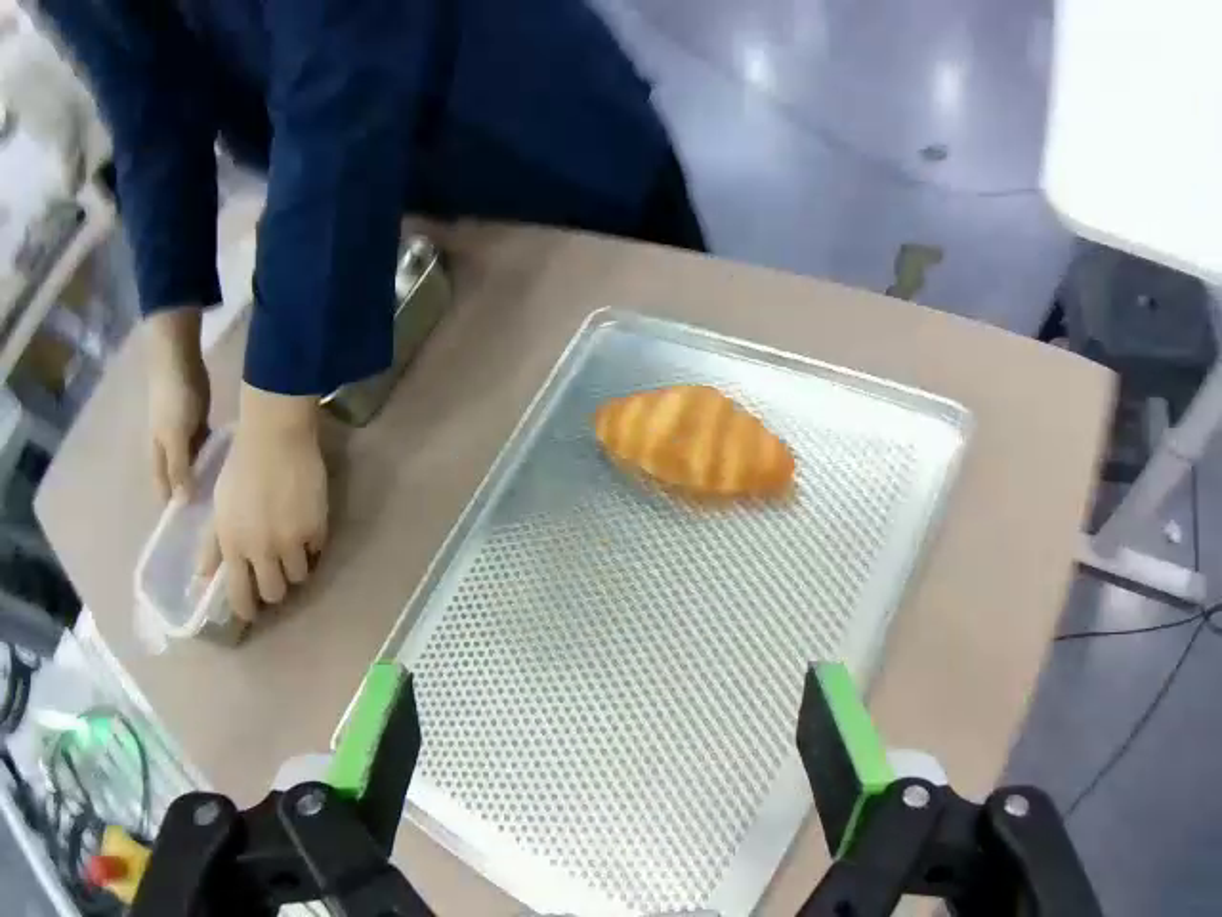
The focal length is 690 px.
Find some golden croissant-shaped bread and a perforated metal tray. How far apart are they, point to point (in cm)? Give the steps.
Golden croissant-shaped bread: pixel (684, 434), depth ≈ 43.4 cm
Perforated metal tray: pixel (608, 639), depth ≈ 43.8 cm
Offset across the image ≈ 14.0 cm
Depth offset = 43.8 − 43.4 = 0.4 cm
Total distance = √(offset across the image² + depth offset²) = √(14.0² + 0.4²) = 14.0 cm
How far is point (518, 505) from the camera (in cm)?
50.7
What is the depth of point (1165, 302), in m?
0.863
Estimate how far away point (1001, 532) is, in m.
0.386
